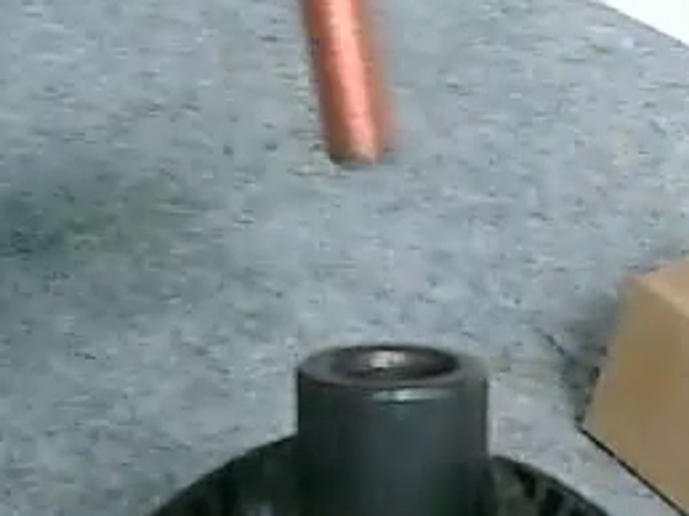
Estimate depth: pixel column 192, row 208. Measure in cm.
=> 35.6 cm
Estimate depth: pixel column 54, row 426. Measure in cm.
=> 28.1 cm
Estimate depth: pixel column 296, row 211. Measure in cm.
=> 36.2 cm
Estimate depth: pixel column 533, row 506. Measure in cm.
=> 11.6 cm
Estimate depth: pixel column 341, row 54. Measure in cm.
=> 14.1 cm
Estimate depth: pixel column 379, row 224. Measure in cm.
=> 36.3 cm
